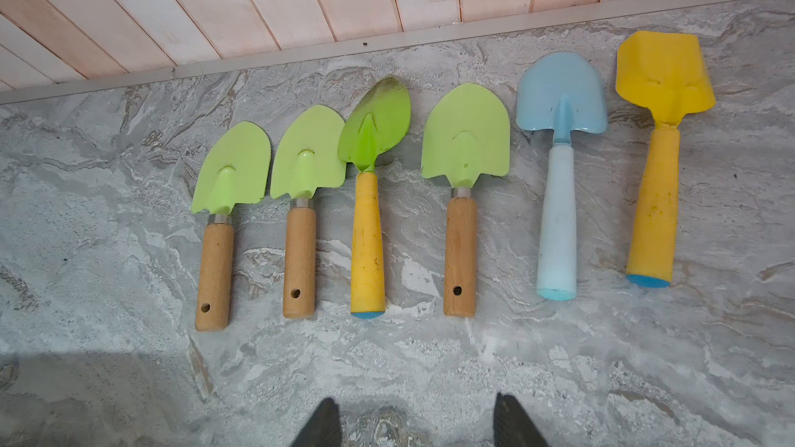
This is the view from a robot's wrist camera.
Query: To come at the yellow handle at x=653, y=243 from its side facing the gripper, should you approach it from its left or right, in the camera's view?
Result: Left.
Query: If you stood in front of the camera looking at it, would the yellow shovel at x=660, y=65 be on your left?
Result: Yes.
